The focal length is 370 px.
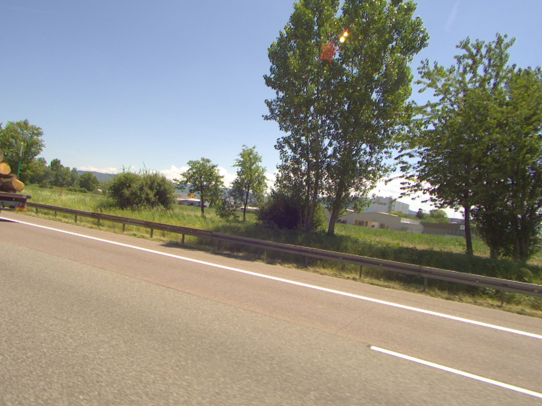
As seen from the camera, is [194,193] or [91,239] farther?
[194,193]

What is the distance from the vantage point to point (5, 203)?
1576 centimetres

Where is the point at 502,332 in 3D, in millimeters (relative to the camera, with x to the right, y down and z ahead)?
(4484, 2424, 7387)

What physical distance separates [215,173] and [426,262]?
47.6ft

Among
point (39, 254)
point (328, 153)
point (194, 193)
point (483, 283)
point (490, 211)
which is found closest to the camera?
point (39, 254)

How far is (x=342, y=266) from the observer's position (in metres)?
14.8

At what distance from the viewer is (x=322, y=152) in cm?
1954

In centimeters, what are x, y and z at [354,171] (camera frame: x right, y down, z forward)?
(380, -140, 1717)

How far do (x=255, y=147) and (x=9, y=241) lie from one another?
1578 cm

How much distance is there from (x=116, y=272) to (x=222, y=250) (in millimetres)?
8842

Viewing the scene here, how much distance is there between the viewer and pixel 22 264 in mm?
7102

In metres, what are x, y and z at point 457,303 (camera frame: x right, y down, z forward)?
(5.06, 2.65, 10.32)

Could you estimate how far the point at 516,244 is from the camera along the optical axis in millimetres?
16973

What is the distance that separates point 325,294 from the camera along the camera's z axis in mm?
8718

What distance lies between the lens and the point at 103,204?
26.3 m

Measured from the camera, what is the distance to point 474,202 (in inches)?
629

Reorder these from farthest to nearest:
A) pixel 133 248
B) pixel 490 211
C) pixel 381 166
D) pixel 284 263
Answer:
pixel 381 166 > pixel 490 211 > pixel 284 263 > pixel 133 248

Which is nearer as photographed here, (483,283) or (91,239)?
(483,283)

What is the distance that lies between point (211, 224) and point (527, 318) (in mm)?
14721

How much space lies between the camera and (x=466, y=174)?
15.2m

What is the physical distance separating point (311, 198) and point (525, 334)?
41.7ft

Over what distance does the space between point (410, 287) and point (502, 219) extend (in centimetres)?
719
